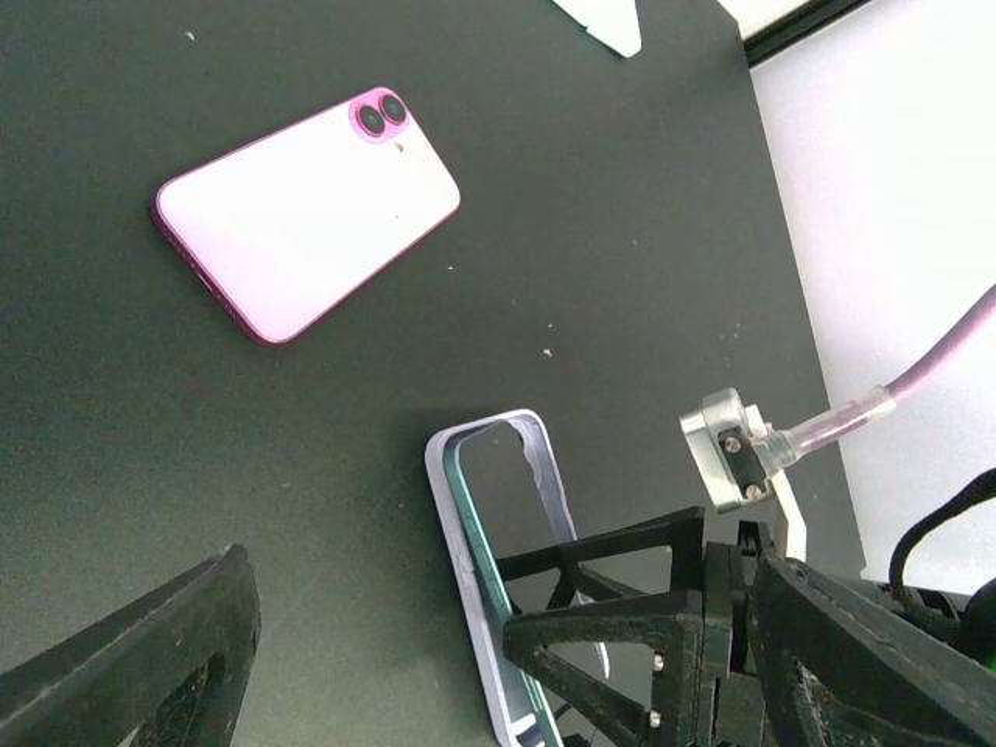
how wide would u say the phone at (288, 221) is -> Roughly 0.068 meters.
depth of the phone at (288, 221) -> Roughly 0.245 meters.
